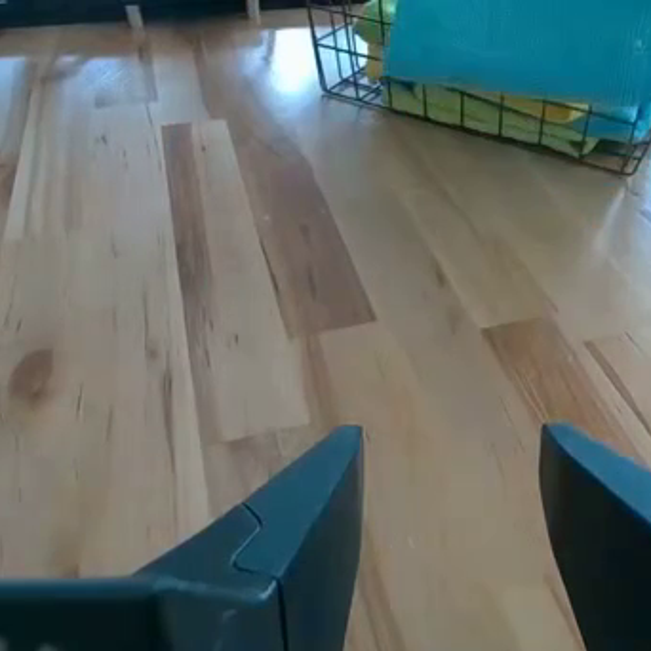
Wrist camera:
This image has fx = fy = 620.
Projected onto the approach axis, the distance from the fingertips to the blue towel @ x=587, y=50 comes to 32 cm.
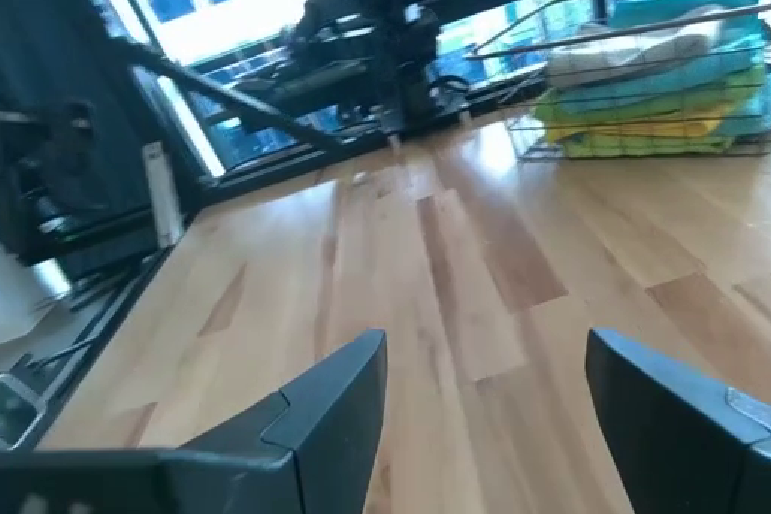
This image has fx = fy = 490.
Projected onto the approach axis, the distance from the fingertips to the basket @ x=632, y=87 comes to 36 cm.
